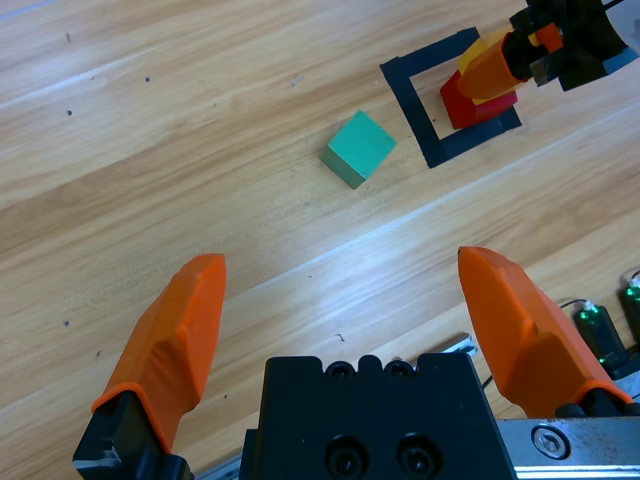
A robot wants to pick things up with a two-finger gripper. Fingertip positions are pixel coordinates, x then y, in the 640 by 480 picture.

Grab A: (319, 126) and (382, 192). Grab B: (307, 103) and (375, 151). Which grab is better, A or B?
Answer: A

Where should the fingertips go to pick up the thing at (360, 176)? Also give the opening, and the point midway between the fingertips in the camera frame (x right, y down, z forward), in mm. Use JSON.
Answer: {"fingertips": [[326, 130], [381, 180]], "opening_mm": 62, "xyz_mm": [29, -73, 329]}

